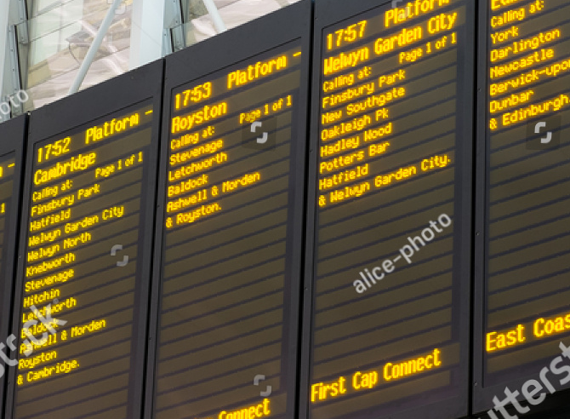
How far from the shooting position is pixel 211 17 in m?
9.81

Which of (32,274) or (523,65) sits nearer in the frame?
(523,65)

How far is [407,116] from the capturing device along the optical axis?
24.7 ft

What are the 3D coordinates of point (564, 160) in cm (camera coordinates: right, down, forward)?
(103, -18, 694)

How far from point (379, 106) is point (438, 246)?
0.75m

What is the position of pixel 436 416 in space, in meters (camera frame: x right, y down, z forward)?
(0.56, 0.76, 6.96)

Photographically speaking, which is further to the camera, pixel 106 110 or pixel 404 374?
pixel 106 110

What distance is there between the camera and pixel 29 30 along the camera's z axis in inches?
438

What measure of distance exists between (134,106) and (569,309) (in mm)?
2656

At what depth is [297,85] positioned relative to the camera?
798 cm

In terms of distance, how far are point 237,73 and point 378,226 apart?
119 centimetres

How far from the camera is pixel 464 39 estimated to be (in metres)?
7.46

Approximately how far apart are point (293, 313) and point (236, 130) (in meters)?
0.99

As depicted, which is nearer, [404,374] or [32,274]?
[404,374]

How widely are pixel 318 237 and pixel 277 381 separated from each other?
2.00ft

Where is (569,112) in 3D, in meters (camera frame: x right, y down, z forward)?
(1.06, -0.36, 7.00)

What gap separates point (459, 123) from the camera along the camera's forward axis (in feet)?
24.0

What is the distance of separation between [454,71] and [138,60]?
2.94 m

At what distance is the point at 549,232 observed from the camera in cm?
690

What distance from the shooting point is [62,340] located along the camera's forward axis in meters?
8.36

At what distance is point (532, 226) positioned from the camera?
6.95m
